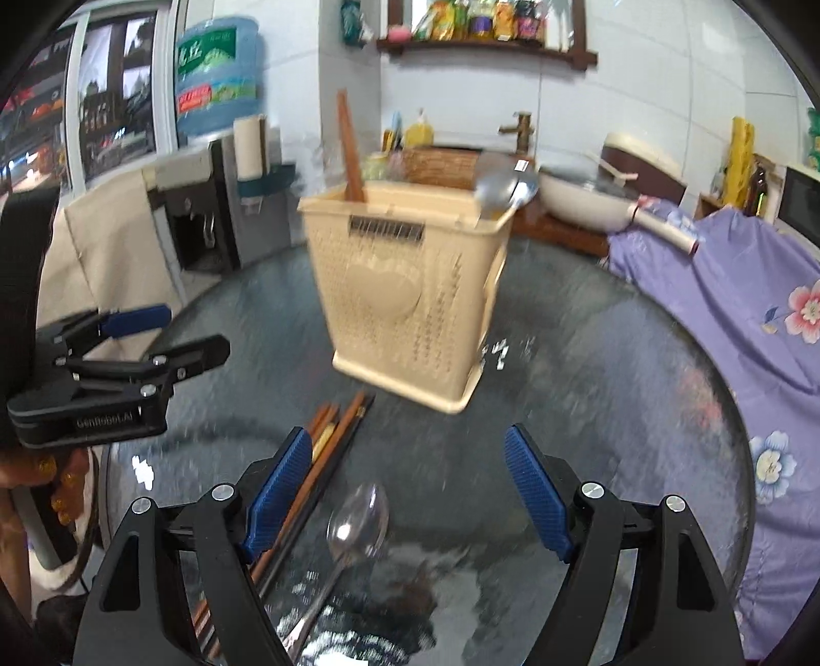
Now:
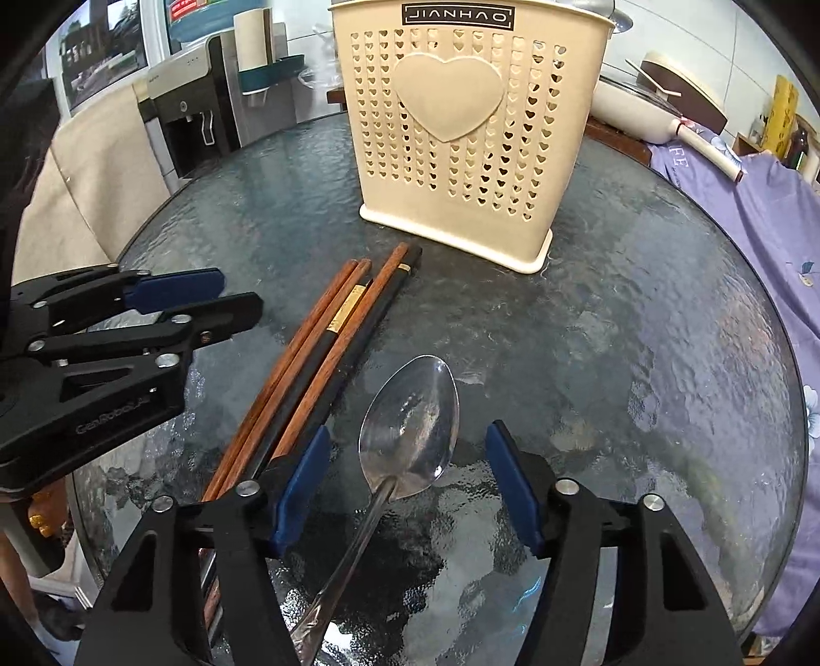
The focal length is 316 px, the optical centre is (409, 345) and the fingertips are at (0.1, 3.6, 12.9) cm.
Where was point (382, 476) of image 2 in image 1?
[340, 552]
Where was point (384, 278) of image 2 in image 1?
[346, 422]
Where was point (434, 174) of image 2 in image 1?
[382, 339]
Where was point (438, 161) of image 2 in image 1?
[383, 330]
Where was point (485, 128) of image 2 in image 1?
[412, 311]
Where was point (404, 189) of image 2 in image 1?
[362, 346]
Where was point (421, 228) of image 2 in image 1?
[375, 376]
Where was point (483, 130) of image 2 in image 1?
[411, 313]
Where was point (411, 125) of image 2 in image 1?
[363, 303]
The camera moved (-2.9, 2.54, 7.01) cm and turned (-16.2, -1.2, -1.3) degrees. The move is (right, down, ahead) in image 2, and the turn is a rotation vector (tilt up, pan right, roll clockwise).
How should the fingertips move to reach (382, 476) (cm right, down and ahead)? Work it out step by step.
Same point in image 1: (340, 552)
Lens distortion: too large to triangulate
Depth ≈ 11.1 cm
Right of the camera ≈ -1.0 cm
Down from the camera ≈ 4.9 cm
From the fingertips = (right, down, depth) - fingertips = (-1.0, 4.9, 11.1) - (0.1, 3.6, 12.9) = (-1.1, 1.3, -1.8) cm
Would closing now pinch that exact spot? yes
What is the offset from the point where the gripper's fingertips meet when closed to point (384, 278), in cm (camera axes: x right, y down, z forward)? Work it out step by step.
Same point in image 1: (346, 422)
Lens distortion: small
Without the rotation = (346, 422) rotated by (16.2, 1.2, 1.3) degrees = (354, 330)
Shift in y = 330 - 278 = 52 px
Pixels from centre = 330 - 345 = -15 px
Depth = (focal length · move down - pixels from centre · move ahead) / shift = (316 · 2.54 - (-15) · 7.01) / 52 = (802.64 - (-105.15)) / 52 = 907.79 / 52 = 17.5 cm
Right of the camera = (x - centre x) · depth / focal length = (384 - 409) · 17.5 / 316 = -1.4 cm
Down from the camera = (y - centre y) · depth / focal length = (278 - 345) · 17.5 / 316 = -3.7 cm
From the fingertips = (right, down, depth) - fingertips = (-1.4, -3.7, 17.5) - (0.1, 3.6, 12.9) = (-1.5, -7.3, 4.6) cm
Would closing now pinch that exact spot? no
